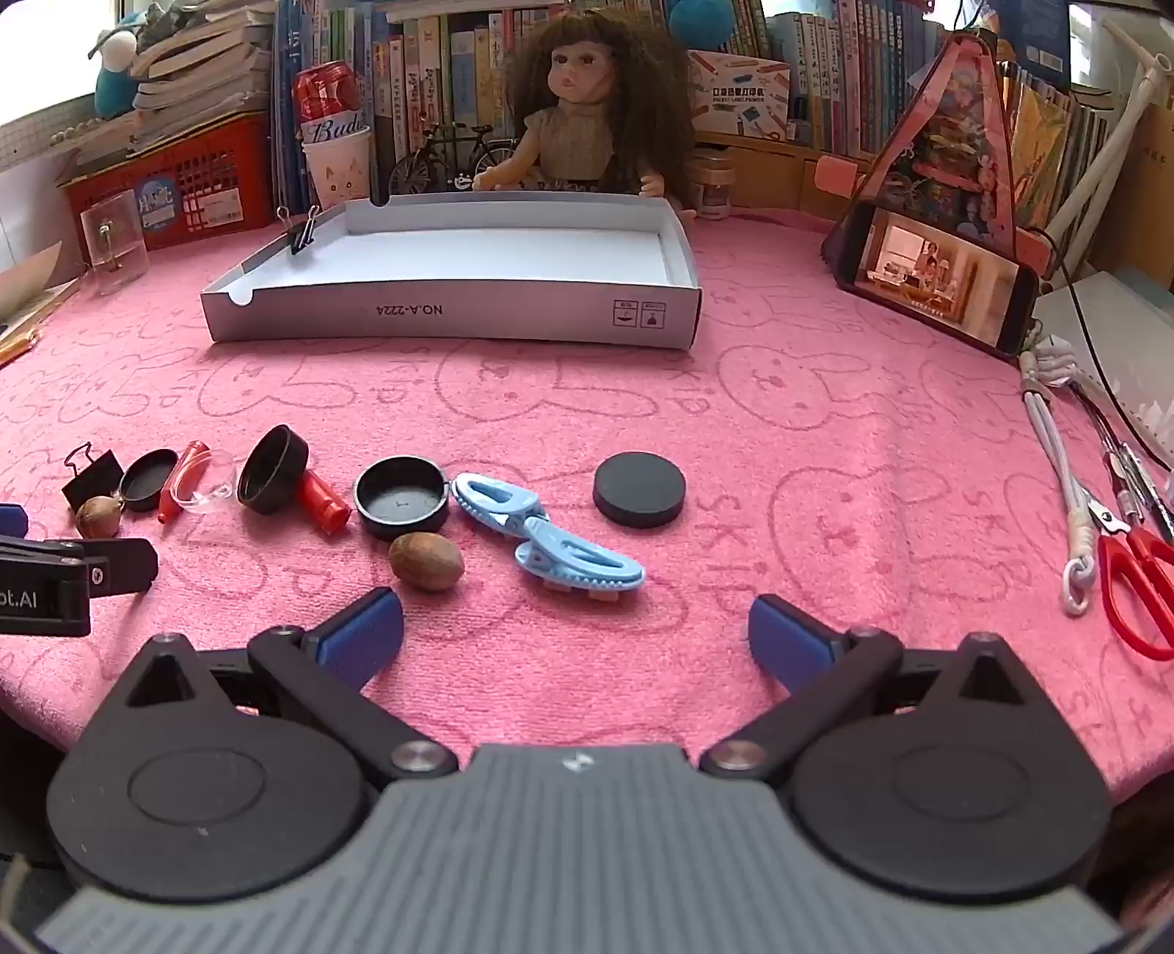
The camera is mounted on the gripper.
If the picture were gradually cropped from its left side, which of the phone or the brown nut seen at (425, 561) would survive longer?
the phone
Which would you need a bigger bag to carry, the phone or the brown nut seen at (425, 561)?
the phone
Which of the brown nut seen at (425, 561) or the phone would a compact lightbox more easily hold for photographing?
the brown nut
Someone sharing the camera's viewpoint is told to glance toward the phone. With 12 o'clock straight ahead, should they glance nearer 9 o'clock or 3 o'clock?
3 o'clock
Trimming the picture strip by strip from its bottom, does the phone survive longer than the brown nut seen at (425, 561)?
yes
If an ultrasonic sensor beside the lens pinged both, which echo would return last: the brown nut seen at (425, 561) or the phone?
the phone
